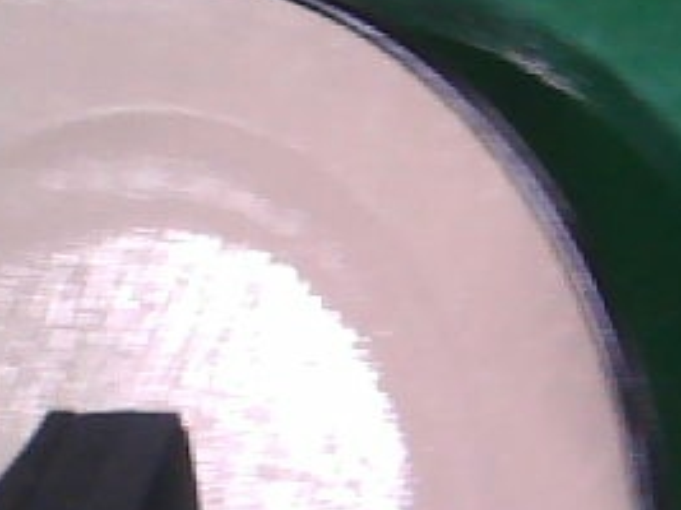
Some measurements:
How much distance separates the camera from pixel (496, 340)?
218mm
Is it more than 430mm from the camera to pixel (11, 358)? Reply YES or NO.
NO
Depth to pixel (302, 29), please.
232mm
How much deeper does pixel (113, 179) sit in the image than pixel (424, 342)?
41mm
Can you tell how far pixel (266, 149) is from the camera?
246mm
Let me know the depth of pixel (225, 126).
251mm
